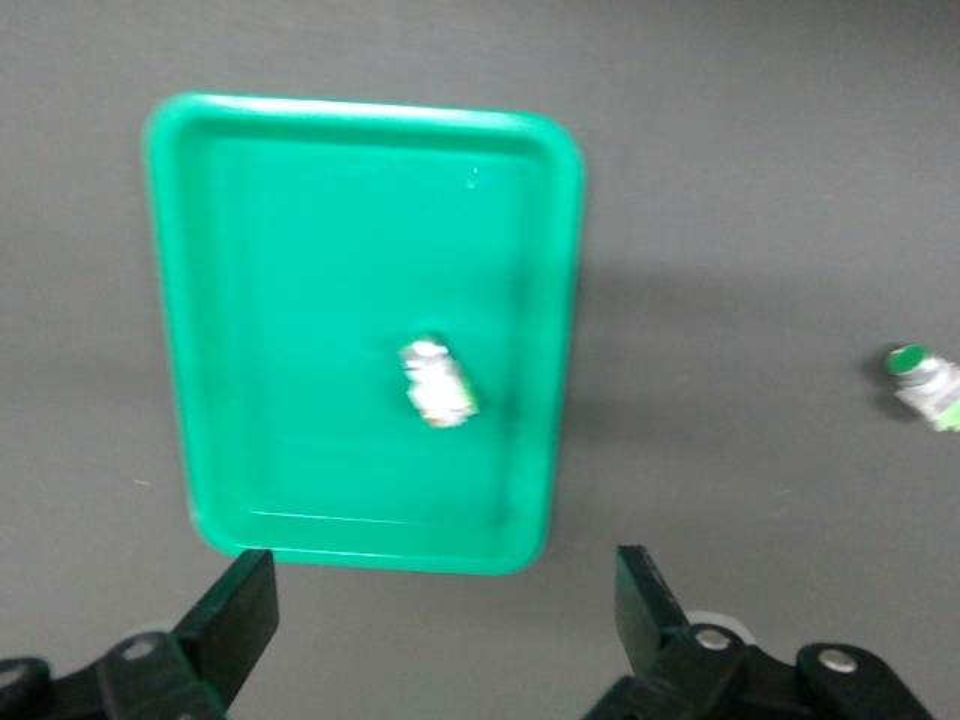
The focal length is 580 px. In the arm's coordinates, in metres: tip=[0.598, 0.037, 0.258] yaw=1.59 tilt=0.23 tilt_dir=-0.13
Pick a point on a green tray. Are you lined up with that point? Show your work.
Green tray: pixel (332, 233)
Going straight down, the gripper lands at: (482, 339)
Offset right in the image ≈ -0.100 m
Offset up in the image ≈ 0.077 m
Image right, in the arm's axes = (cos(yaw), sin(yaw)) = (cos(1.59), sin(1.59)) = (-0.019, 1.000)
Image up, in the arm's axes = (-sin(yaw), cos(yaw)) = (-1.000, -0.019)
Move = offset right · image right + offset up · image up = -0.100 · (-0.019, 1.000) + 0.077 · (-1.000, -0.019) = (-0.075, -0.101) m
Target = tip + move = (0.598, 0.037) + (-0.075, -0.101) = (0.523, -0.064) m
Length of the move = √((-0.075)² + (-0.101)²) = 0.126 m
Lined up (within 0.02 m)? 0.126 ≥ 0.02, so no
